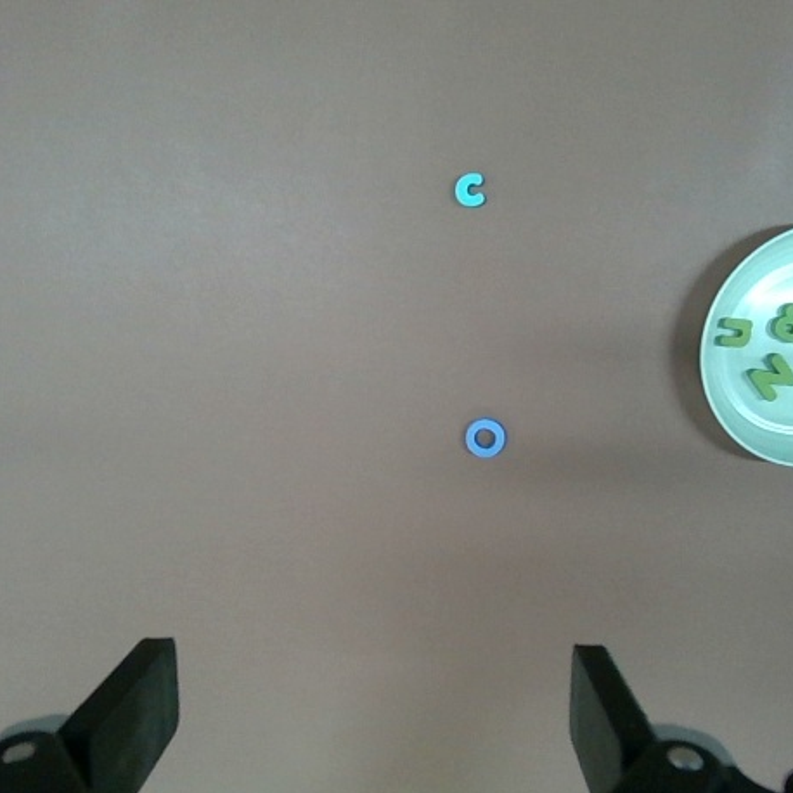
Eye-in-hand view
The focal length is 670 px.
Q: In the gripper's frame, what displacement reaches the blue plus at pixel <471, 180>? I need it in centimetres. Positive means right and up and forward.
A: 5.2, 22.0, 38.5
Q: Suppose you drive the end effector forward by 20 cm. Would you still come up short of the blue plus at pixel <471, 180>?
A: Yes
